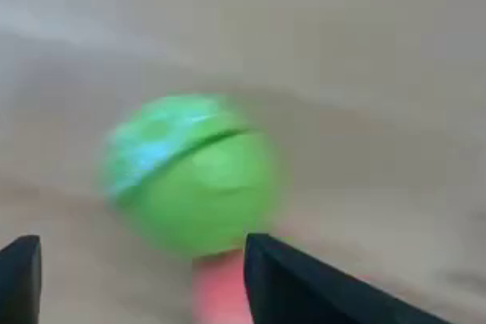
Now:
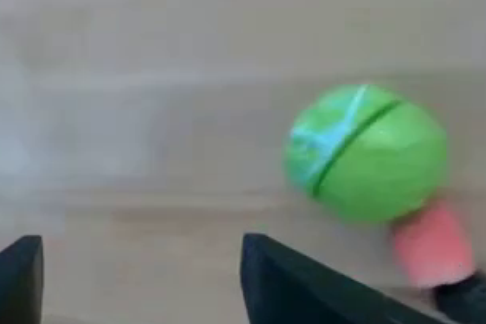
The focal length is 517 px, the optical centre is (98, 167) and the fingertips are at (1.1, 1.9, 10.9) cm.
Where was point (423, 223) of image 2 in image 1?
[232, 267]
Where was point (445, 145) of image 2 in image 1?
[275, 191]
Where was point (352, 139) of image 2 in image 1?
[175, 161]
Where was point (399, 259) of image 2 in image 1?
[198, 300]
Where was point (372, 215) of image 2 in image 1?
[181, 248]
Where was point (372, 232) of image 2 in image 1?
[180, 266]
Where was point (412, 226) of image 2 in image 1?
[218, 268]
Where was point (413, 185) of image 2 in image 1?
[231, 227]
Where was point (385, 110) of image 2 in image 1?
[221, 137]
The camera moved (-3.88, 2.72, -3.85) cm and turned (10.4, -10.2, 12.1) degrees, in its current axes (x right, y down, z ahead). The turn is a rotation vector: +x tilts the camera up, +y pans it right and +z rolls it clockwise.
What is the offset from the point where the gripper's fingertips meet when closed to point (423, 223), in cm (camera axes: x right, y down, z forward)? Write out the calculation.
Match in image 1: (232, 267)
Lens distortion: small
Corrected for the turn = (232, 267) rotated by (-10.4, 10.2, -12.1) degrees = (377, 334)
Parallax in y = 334 - 223 = 111 px
Pixels from centre = 334 - 167 = 167 px
Depth = (focal length * move down - pixels from centre * move ahead) / parallax = (517 * 2.72 - 167 * (-3.85)) / 111 = (1406.24 - (-642.95)) / 111 = 2049.19 / 111 = 18.5 cm
Right of the camera = (x - centre x) * depth / focal length = (423 - 98) * 18.5 / 517 = 11.6 cm
Down from the camera = (y - centre y) * depth / focal length = (223 - 167) * 18.5 / 517 = 2.0 cm
From the fingertips = (right, down, depth) - fingertips = (11.6, 2.0, 18.5) - (1.1, 1.9, 10.9) = (10.5, 0.1, 7.6) cm
Would closing now pinch that exact spot? no
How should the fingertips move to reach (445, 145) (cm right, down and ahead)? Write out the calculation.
Match in image 1: (275, 191)
Lens distortion: small
Corrected for the turn = (275, 191) rotated by (-10.4, 10.2, -12.1) degrees = (402, 240)
Parallax in y = 240 - 145 = 95 px
Pixels from centre = 240 - 167 = 73 px
Depth = (focal length * move down - pixels from centre * move ahead) / parallax = (517 * 2.72 - 73 * (-3.85)) / 95 = (1406.24 - (-281.05)) / 95 = 1687.29 / 95 = 17.8 cm
Right of the camera ~ 12.1 cm
Down from the camera ~ -0.8 cm
From the fingertips = (right, down, depth) - fingertips = (12.1, -0.8, 17.8) - (1.1, 1.9, 10.9) = (11.0, -2.7, 6.9) cm
Would closing now pinch that exact spot? no
